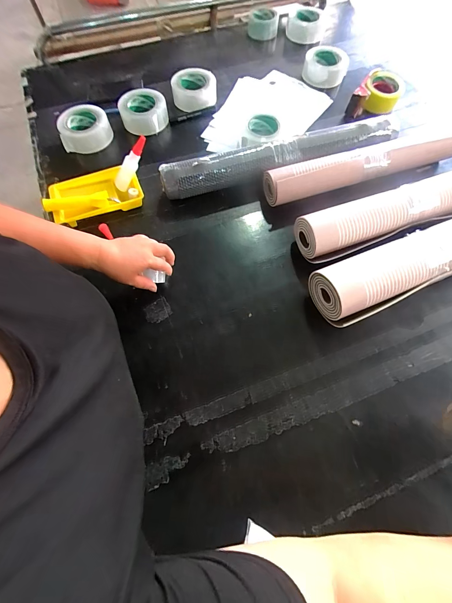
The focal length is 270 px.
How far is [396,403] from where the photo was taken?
0.503m

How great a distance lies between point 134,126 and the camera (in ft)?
2.557

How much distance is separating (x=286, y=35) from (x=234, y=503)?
4.792ft

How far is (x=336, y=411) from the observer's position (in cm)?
48.8

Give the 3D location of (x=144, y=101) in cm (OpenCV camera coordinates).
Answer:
(-23.8, -58.6, 79.5)

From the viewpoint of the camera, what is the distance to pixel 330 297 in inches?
20.24

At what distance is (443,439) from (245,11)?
147.8 cm

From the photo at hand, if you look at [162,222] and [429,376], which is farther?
[162,222]

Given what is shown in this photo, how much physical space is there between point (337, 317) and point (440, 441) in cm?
27.7

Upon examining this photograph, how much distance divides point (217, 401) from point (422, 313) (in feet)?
1.472

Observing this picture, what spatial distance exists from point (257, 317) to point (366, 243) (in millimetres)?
294

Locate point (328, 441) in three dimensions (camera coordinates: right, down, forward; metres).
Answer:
(0.174, 0.238, 0.462)

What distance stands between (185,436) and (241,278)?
325mm

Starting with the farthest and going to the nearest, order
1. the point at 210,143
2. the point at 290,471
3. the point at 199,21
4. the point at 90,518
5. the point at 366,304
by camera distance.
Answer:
the point at 199,21 → the point at 210,143 → the point at 366,304 → the point at 290,471 → the point at 90,518

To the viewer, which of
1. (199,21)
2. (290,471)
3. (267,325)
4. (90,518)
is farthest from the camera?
(199,21)

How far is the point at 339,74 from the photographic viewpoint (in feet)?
2.744

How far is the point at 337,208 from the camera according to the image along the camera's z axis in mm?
592

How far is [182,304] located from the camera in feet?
1.859

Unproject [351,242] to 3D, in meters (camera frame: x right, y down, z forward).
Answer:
(0.262, -0.124, 0.569)

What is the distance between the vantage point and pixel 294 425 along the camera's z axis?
47.9cm

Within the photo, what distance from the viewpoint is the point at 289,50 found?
102.6cm

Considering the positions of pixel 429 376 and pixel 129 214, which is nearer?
pixel 429 376

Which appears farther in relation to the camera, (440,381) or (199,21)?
(199,21)
